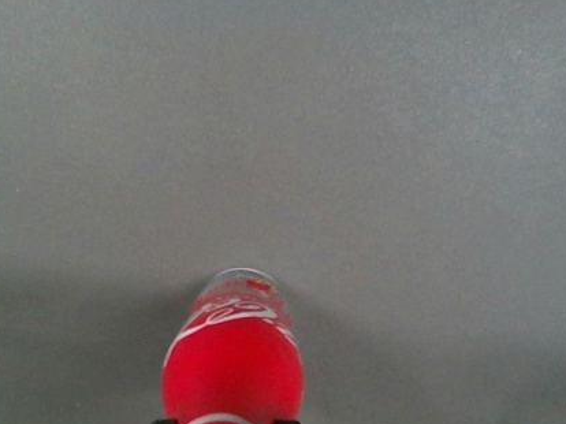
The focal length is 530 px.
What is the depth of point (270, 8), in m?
0.270
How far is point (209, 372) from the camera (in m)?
0.160
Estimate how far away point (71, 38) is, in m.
0.272
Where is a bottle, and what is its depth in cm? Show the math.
Location: (233, 376)
Edges: (165, 412), (288, 418)
Apparent span = √((288 - 165)² + (418 - 412)²) = 123 px
True span ≈ 3.7 cm
Depth = focal length × true span / apparent span = 530 × 3.7 / 123 = 15.9 cm
